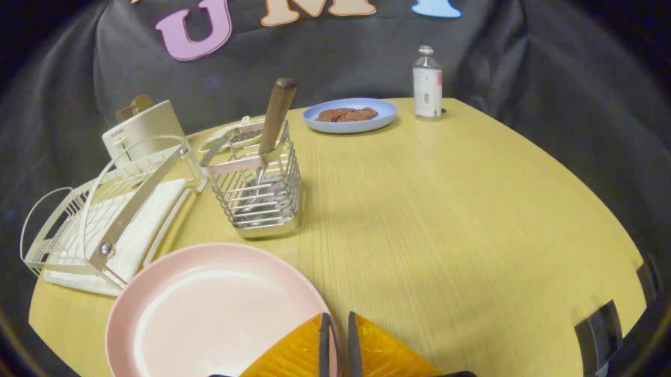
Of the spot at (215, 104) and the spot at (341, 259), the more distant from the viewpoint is the spot at (215, 104).
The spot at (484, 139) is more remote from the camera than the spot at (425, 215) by 142 mm.
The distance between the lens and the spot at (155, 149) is 423 mm.
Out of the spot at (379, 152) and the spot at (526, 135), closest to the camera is the spot at (379, 152).
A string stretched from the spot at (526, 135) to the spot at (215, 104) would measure 1152 mm.
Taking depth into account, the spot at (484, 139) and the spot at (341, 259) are 375 mm apart.
